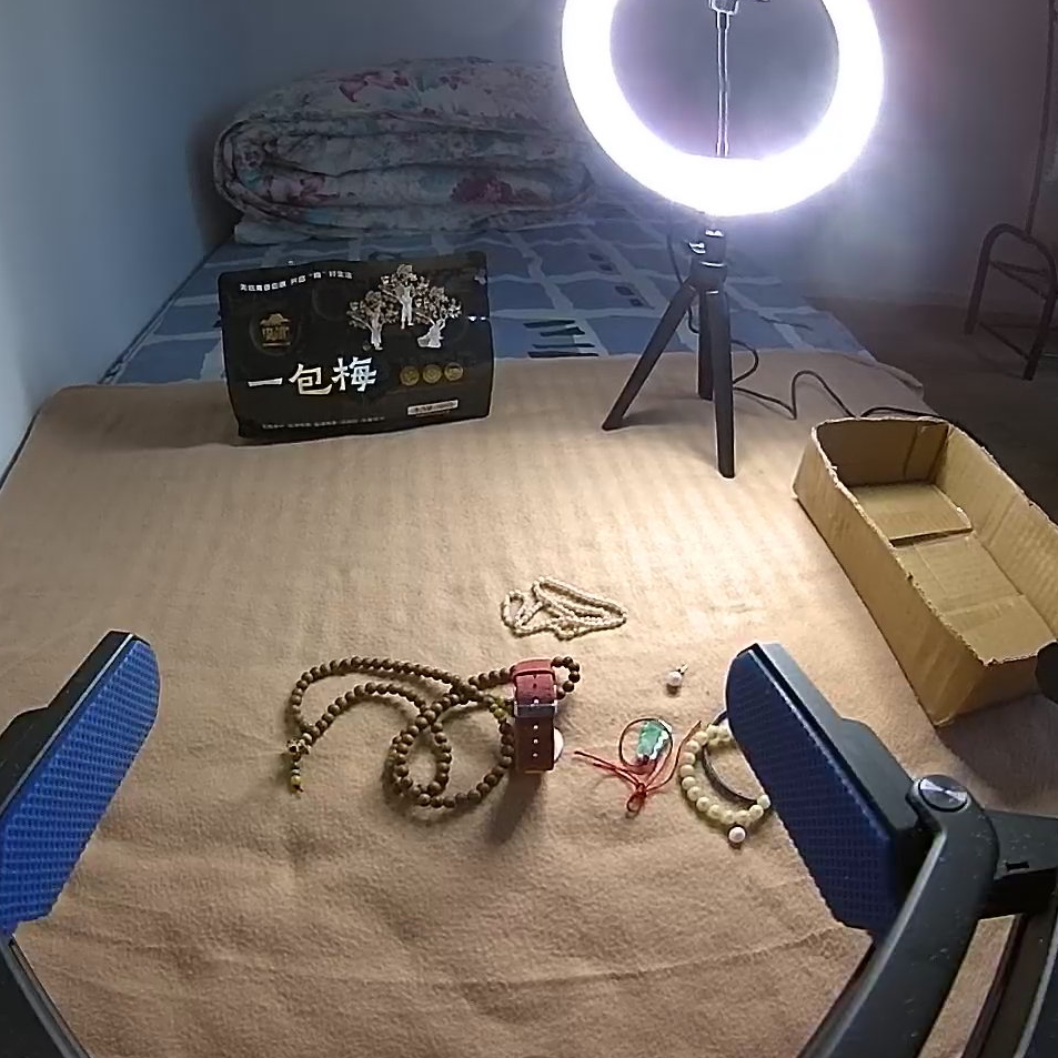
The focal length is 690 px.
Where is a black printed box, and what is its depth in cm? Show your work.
Location: (332, 345)
Edges: (225, 356), (490, 334)
Size in the image = √((490 - 225)² + (356 - 334)²) = 266 px
True size ≈ 23.5 cm
Distance from the camera = focal length · true size / size in the image = 690 · 23.5 / 266 = 61.0 cm
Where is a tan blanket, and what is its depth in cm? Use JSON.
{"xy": [289, 977], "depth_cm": 23.2}
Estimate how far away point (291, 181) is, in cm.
116.2
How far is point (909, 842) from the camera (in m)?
0.055
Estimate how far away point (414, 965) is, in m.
0.239
